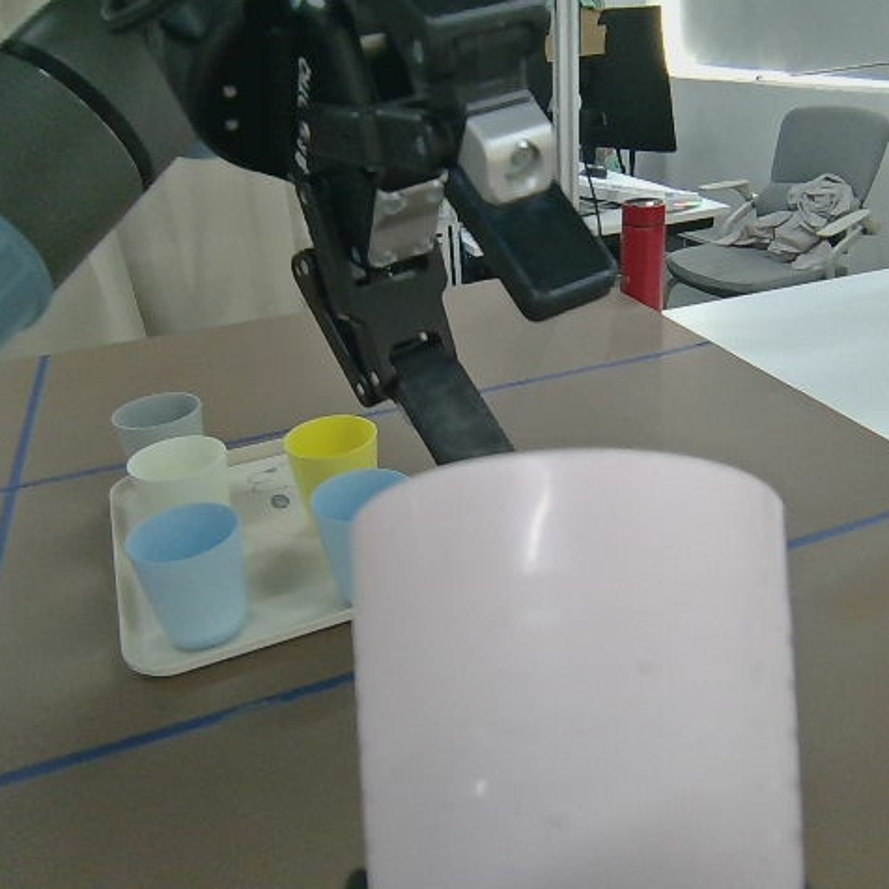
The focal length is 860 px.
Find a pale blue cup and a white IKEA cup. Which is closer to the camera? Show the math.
Pale blue cup: pixel (193, 594), depth ≈ 57.9 cm
White IKEA cup: pixel (576, 647), depth ≈ 12.1 cm
Depths: 12.1 < 57.9
Closer to the camera: white IKEA cup
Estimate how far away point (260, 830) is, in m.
0.48
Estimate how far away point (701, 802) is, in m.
0.12
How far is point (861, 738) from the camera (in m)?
0.51
